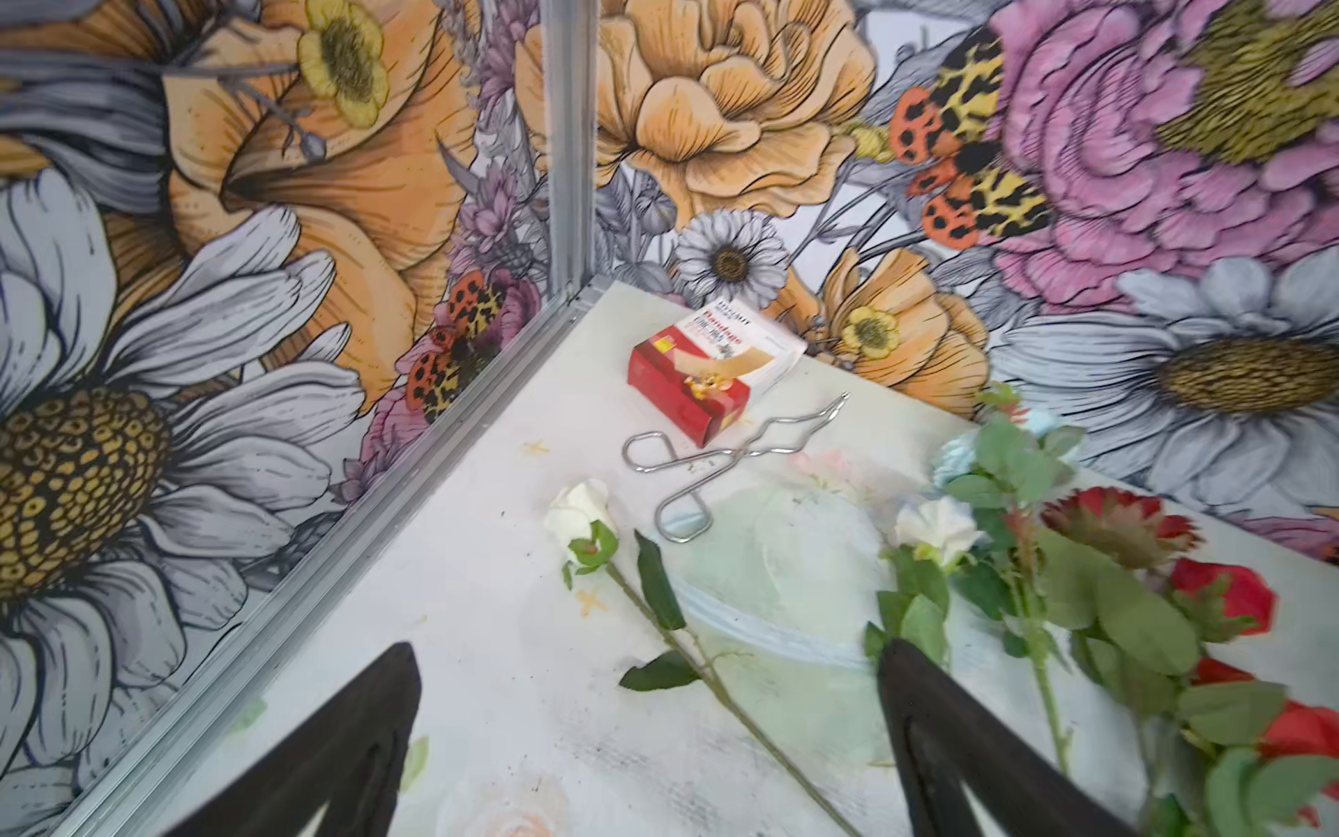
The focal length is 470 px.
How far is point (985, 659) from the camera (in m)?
0.346
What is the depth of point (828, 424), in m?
0.471
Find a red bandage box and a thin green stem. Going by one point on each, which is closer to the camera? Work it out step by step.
Red bandage box: at (722, 356), depth ~ 44.9 cm
Thin green stem: at (704, 672), depth ~ 31.9 cm
Comparison: 31.9 < 44.9
Closer to the camera: thin green stem
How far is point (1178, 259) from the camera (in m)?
0.367
